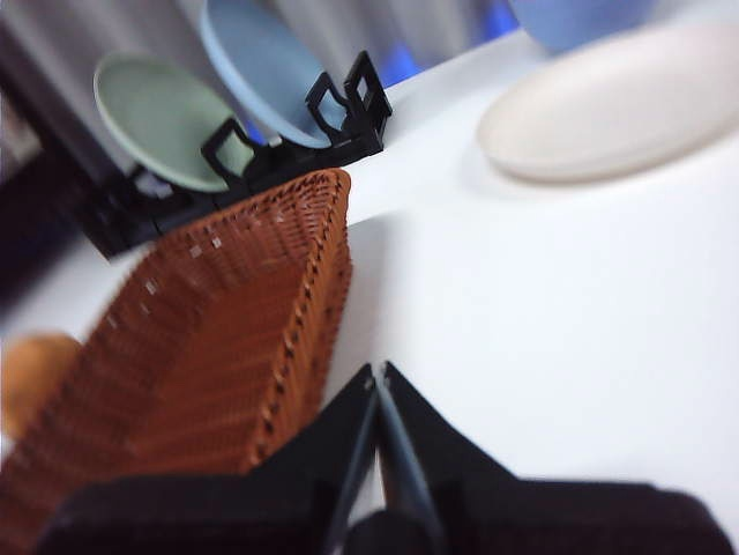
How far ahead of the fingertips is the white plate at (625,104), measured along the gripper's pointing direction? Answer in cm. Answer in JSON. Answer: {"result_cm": 30.8}
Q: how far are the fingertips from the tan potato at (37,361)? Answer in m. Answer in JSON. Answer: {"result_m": 0.351}
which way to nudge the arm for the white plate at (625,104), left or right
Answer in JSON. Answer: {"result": "right"}
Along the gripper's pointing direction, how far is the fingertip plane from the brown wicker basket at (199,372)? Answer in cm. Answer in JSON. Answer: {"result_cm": 20.8}
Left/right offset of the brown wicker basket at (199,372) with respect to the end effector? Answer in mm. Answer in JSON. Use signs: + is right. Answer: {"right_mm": -128}
